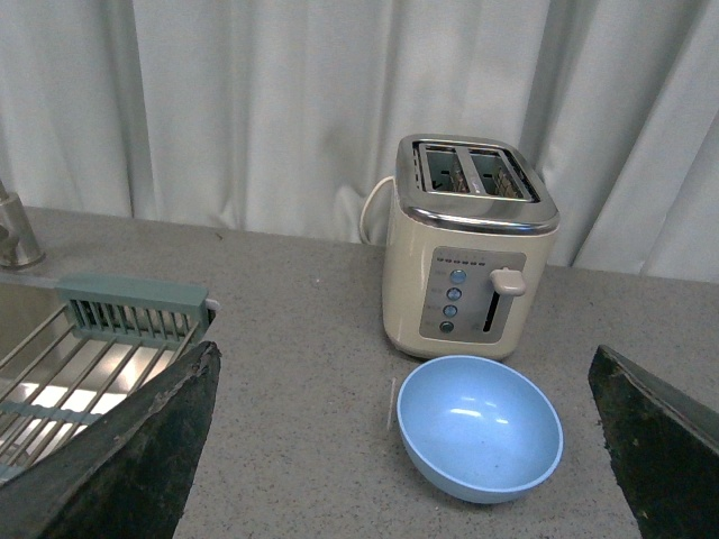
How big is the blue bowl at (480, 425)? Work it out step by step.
Real size ≈ 13.5 cm
Edge pixels: (435, 359), (522, 496)
Size in pixels = sqrt((522 - 435)^2 + (496 - 359)^2) = 162 px
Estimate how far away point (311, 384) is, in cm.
45.3
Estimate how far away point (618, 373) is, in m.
0.088
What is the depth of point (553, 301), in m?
0.607
